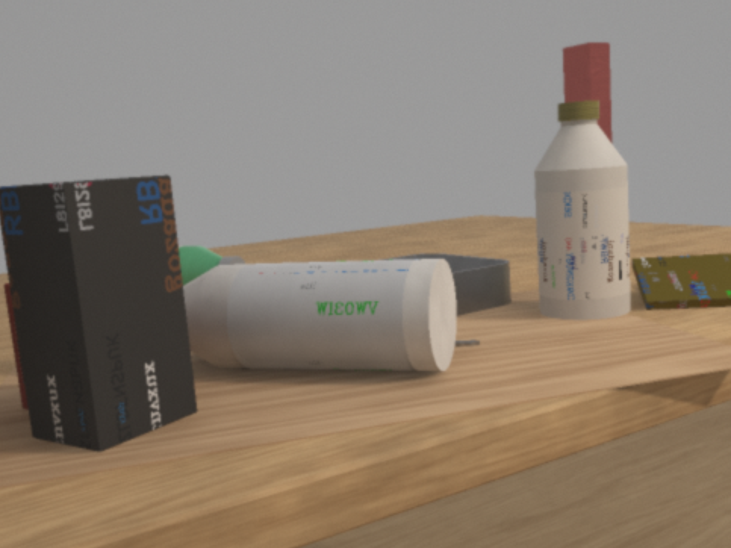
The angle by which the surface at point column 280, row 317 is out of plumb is 11°.
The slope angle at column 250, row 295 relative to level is 57°.
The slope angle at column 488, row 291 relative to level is 90°.
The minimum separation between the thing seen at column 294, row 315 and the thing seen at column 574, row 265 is 117 mm.
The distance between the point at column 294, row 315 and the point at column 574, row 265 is 220 mm.
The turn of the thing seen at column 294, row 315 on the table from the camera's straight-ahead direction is 70°.
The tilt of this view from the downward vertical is 82°.
